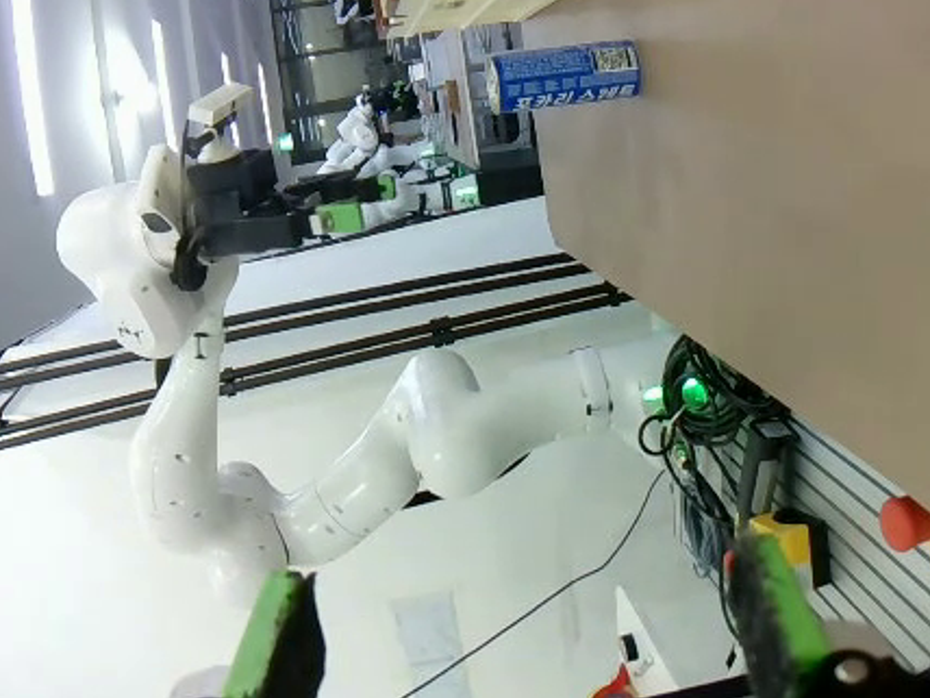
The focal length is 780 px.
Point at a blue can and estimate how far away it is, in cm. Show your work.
Pixel: (581, 75)
Opposite edges: (487, 84), (639, 67)
Span in pixels = sqrt((639 - 487)^2 + (84 - 67)^2) = 153 px
Physical span: about 13.7 cm
Depth = focal length * physical span / span in pixels = 780 * 13.7 / 153 = 69.8 cm
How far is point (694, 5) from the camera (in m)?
0.538
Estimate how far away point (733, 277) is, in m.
0.580
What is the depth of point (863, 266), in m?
0.408
